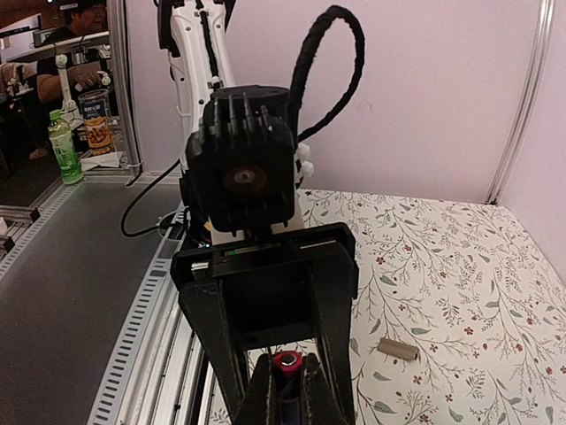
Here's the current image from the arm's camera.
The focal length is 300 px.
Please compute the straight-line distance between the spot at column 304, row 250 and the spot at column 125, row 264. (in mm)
458mm
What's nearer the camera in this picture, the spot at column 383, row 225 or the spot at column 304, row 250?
the spot at column 304, row 250
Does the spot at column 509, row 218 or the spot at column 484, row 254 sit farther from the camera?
the spot at column 509, row 218
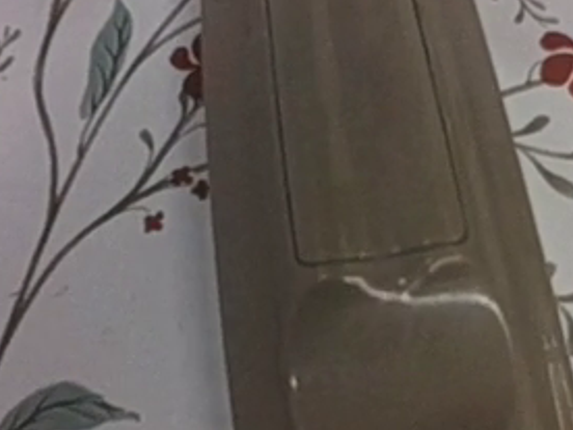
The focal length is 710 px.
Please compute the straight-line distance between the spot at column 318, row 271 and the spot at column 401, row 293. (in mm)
11mm
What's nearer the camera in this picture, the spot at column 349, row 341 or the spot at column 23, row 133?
the spot at column 349, row 341
